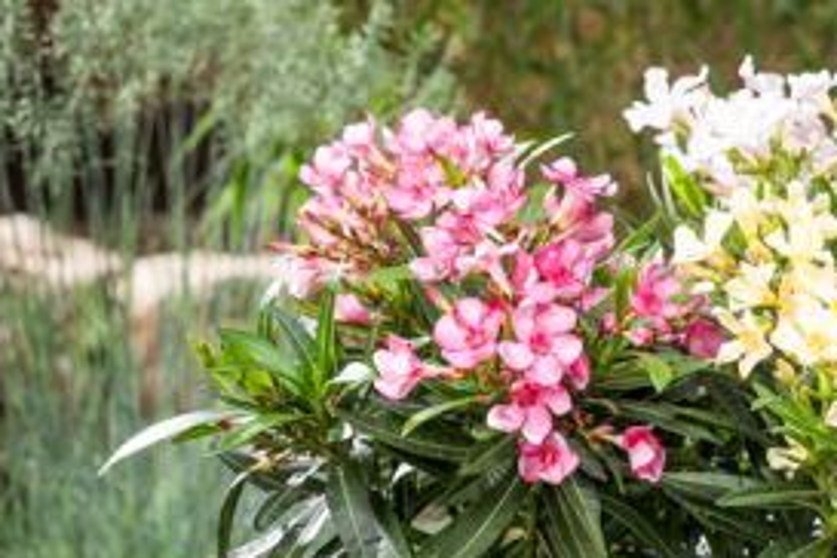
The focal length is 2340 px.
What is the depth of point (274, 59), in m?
2.100
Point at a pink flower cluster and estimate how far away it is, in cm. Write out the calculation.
Location: (485, 277)
Edges: (314, 157), (663, 452)
Size in the image = sqrt((663 - 314)^2 + (452 - 157)^2) = 457 px
Real size: about 23.9 cm
Depth = focal length * real size / size in the image = 2340 * 23.9 / 457 = 122.4 cm
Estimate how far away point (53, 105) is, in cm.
204.5
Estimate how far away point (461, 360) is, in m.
1.174
